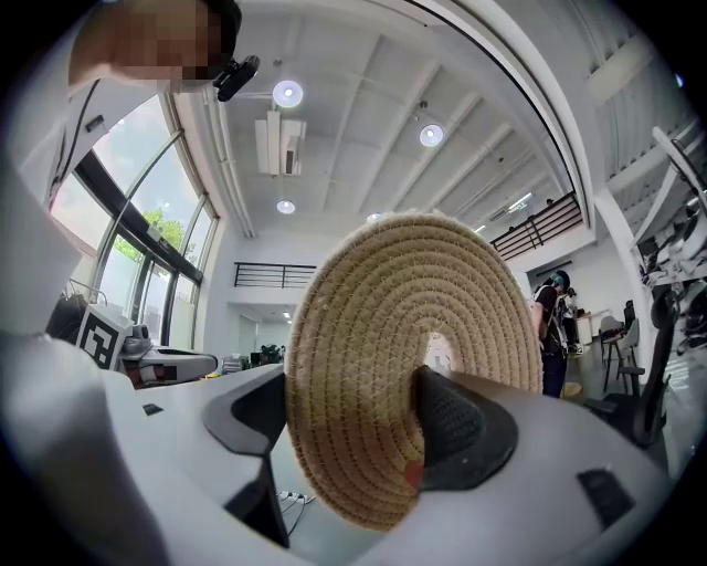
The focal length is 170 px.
- closest to lens, the surface at (328, 181) or the surface at (389, 135): the surface at (389, 135)
- closest to lens, the surface at (380, 156) or the surface at (249, 200): the surface at (380, 156)
- closest to lens, the surface at (478, 212) or the surface at (344, 135): the surface at (344, 135)
